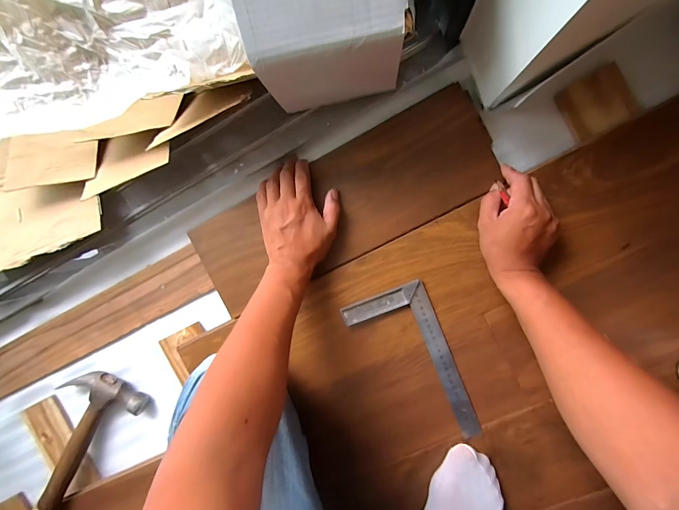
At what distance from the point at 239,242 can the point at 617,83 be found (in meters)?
0.570

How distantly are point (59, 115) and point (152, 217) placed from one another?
18.9 cm

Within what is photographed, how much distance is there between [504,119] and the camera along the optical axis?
45.9 cm

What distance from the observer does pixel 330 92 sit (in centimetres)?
37.8

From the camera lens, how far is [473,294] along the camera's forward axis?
1.512 feet

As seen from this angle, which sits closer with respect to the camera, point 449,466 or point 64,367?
point 449,466

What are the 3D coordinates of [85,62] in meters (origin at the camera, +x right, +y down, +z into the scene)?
(-0.361, -0.273, 0.459)

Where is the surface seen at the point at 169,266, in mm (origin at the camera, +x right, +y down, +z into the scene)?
(-280, 18, 531)

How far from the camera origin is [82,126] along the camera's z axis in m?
0.460

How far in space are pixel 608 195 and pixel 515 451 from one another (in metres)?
0.383

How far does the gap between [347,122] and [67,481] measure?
758 millimetres

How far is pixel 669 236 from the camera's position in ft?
1.388

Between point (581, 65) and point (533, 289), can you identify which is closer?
point (533, 289)

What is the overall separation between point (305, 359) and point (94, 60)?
1.739 feet

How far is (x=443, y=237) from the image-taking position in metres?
0.456

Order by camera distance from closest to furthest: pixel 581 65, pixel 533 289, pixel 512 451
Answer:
pixel 533 289 < pixel 581 65 < pixel 512 451

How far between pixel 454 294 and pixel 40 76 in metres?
0.671

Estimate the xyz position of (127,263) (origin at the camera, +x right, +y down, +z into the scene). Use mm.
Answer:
(-350, 13, 532)

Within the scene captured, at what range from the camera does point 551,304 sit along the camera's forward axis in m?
0.357

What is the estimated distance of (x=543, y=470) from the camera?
0.475 m

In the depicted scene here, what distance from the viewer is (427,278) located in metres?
0.464

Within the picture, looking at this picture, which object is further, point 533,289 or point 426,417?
point 426,417

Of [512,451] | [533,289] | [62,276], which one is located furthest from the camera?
[62,276]
